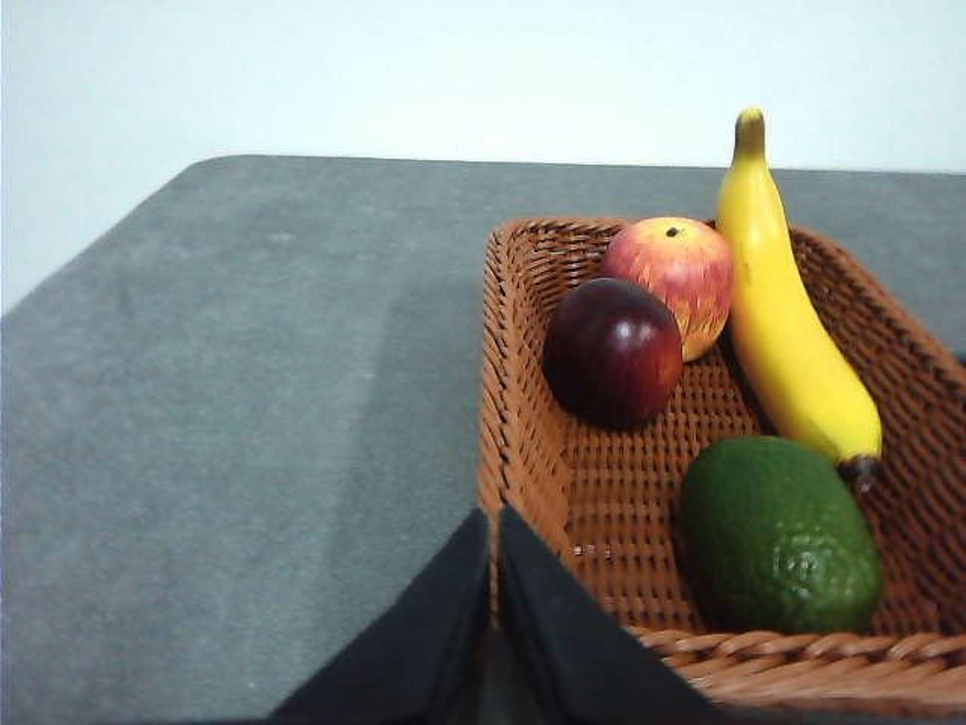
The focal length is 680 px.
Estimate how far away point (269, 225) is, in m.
0.543
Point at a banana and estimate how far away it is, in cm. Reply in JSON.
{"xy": [785, 317], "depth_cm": 33.2}
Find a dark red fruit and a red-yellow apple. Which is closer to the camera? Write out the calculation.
Dark red fruit: pixel (610, 349), depth ≈ 29.4 cm
Red-yellow apple: pixel (673, 272), depth ≈ 33.1 cm
Comparison: 29.4 < 33.1
Closer to the camera: dark red fruit
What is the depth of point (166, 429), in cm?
32.3
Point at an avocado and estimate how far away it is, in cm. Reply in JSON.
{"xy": [779, 538], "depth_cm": 21.0}
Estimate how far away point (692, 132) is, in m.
0.687
